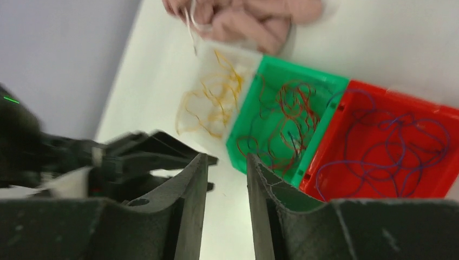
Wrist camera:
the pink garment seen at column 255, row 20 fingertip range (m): 0.30
